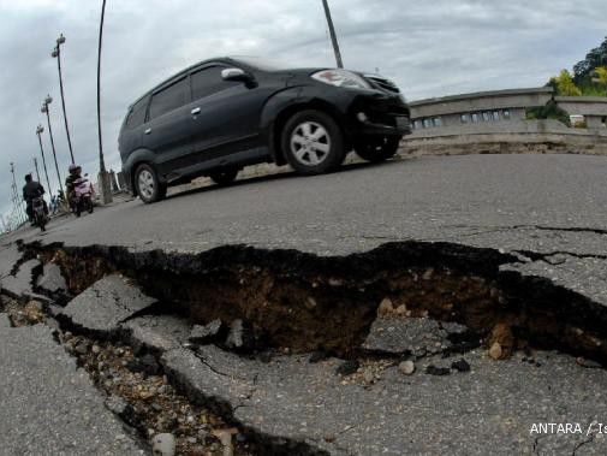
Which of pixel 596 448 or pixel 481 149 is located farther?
pixel 481 149

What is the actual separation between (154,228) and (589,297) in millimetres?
4088

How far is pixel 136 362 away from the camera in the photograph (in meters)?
3.15

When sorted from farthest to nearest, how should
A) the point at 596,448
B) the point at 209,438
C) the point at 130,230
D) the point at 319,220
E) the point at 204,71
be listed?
the point at 204,71
the point at 130,230
the point at 319,220
the point at 209,438
the point at 596,448

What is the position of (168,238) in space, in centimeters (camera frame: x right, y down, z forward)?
(-110, 9, 455)

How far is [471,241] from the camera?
3076 millimetres

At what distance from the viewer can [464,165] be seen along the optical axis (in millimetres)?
6721

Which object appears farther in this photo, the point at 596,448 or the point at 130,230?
the point at 130,230

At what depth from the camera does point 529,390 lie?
220 centimetres

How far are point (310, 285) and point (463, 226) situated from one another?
40.9 inches

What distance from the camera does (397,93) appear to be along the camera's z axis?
7.42m

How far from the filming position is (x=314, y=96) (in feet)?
22.1

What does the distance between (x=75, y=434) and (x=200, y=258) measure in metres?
1.48

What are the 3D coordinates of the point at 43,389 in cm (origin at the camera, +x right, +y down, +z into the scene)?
(-142, 88, 304)

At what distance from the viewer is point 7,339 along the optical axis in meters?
4.12

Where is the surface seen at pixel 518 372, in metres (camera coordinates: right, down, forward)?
(0.90, 0.60, 2.32)

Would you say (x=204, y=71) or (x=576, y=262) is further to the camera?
(x=204, y=71)

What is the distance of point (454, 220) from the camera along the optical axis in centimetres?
361

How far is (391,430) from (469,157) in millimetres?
6436

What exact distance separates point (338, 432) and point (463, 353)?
0.73 meters

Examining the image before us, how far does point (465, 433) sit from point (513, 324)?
0.68 meters

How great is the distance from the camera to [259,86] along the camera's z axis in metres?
7.33

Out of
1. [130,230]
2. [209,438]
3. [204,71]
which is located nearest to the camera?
[209,438]
